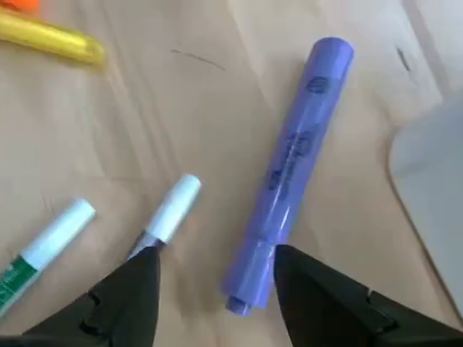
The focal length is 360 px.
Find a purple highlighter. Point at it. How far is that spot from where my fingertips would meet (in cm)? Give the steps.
Where the fingertips would meet: pixel (221, 259), depth: about 10.9 cm
Purple highlighter: pixel (286, 175), depth: about 14.3 cm
Forward = object depth - fingertip depth = 14.3 - 10.9 = 3.4 cm
Right of the fingertips: about 2.9 cm
Down from the fingertips: about -2.8 cm
Total distance = sqrt(forward^2 + right^2 + down^2) = sqrt(3.4^2 + 2.9^2 + (-2.8)^2) = 5.3 cm
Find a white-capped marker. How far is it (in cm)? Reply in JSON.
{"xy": [163, 215], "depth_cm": 14.2}
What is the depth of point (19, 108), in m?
0.145
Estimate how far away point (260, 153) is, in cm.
15.5
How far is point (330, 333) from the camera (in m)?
0.073
